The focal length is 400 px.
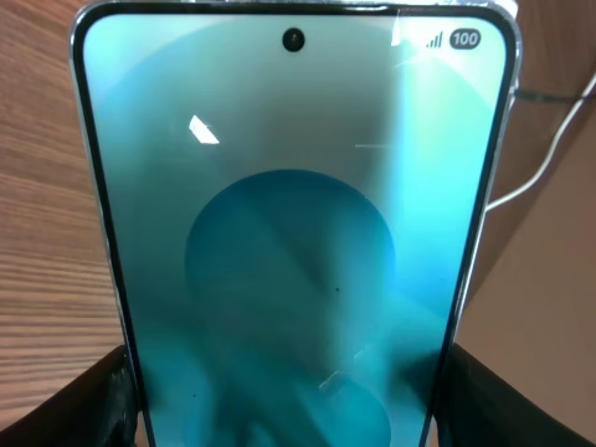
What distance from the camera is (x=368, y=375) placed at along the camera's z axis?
0.089m

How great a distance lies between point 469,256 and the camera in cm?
7.8

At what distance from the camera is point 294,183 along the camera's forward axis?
2.83 inches

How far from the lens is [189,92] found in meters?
0.065

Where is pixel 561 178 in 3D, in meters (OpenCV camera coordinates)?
(0.489, -0.084, 0.754)

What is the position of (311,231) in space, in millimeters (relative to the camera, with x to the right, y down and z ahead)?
(2, 1, 75)

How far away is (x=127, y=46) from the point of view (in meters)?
0.062

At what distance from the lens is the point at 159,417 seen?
0.090 m

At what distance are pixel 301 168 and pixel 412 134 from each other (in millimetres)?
20

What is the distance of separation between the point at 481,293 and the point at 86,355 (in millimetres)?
737

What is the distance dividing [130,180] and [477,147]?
61mm

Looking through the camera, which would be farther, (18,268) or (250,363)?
(18,268)

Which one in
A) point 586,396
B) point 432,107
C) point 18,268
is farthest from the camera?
point 586,396

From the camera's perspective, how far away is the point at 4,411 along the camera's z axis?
0.859 ft

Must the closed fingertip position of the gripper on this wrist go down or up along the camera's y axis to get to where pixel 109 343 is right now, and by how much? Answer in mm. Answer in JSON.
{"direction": "down", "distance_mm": 55}

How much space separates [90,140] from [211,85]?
2.4cm

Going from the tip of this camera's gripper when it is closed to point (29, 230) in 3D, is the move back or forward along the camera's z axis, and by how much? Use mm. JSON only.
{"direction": "forward", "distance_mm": 125}

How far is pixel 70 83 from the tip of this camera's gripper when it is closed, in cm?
18.8

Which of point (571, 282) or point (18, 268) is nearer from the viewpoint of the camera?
point (18, 268)

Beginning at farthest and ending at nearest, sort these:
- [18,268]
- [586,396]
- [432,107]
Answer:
[586,396] → [18,268] → [432,107]

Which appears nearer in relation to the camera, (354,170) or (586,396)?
(354,170)

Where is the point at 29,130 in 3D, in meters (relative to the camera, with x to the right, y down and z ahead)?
(-0.136, -0.047, 0.199)

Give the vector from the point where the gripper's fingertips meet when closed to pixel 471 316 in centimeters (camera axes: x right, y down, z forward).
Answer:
(35.0, 15.1, 71.7)

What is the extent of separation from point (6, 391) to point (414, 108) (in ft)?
1.023

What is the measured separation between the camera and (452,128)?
69 millimetres

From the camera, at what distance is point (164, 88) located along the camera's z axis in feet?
0.213
